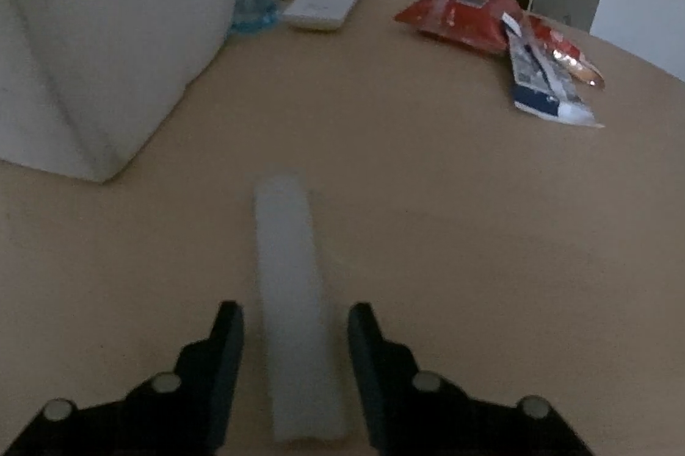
If air were blown at the blue-white wrapper seen at (543, 86) from the photo's middle outward, which way would the blue-white wrapper seen at (543, 86) be pushed, right or left?
(a) right (b) left
Answer:
(a) right
A vertical partition drawn in the image halfway between the white foam strip seen at (293, 307) and the blue-white wrapper seen at (543, 86) splits the picture in two. Which part holds the blue-white wrapper seen at (543, 86): left or right?
(a) left (b) right
Answer:
(b) right
Cropping slivers off the image's lower edge, which object is lost sooner, the white foam strip seen at (293, 307) or the blue-white wrapper seen at (543, 86)?
(a) the white foam strip (b) the blue-white wrapper
Answer:
(a) the white foam strip
